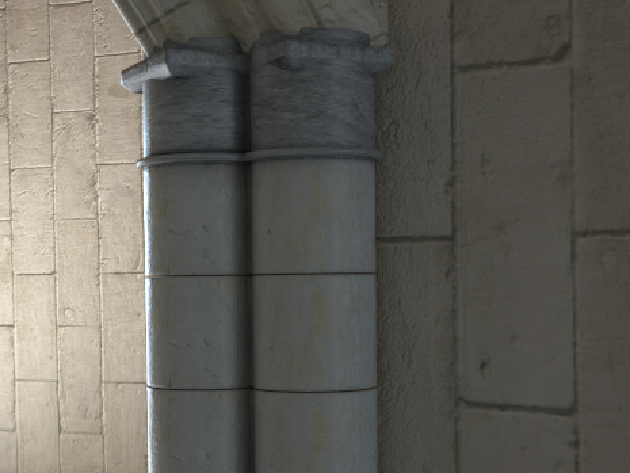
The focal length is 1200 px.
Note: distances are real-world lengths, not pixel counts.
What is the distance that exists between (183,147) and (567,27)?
0.77 metres

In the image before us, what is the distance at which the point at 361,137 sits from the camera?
7.92 feet

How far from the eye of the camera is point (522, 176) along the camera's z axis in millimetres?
2382

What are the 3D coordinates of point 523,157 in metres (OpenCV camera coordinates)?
(0.40, -0.15, 2.38)

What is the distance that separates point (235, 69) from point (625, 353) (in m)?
0.94

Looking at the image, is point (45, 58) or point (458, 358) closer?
point (458, 358)

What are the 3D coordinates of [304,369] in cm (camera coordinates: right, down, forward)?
(-2, 26, 235)

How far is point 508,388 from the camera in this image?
2.38 metres

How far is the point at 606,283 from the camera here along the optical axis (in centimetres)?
228

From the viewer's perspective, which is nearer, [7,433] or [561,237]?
[561,237]

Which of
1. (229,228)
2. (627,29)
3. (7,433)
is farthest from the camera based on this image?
(7,433)

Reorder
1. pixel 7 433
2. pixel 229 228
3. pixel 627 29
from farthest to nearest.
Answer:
pixel 7 433, pixel 229 228, pixel 627 29

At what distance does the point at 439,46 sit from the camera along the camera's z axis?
2490 millimetres

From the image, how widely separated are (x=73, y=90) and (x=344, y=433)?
5.55 metres

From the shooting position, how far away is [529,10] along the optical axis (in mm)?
2386

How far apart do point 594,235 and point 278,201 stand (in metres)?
0.60

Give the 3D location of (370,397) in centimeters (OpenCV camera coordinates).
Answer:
(11, 32, 241)

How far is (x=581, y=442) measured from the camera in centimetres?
230

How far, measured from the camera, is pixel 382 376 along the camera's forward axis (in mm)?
2538

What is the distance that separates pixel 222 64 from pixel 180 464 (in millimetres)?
814

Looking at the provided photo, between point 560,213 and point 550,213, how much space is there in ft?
0.06

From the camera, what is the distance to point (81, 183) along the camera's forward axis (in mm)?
7477
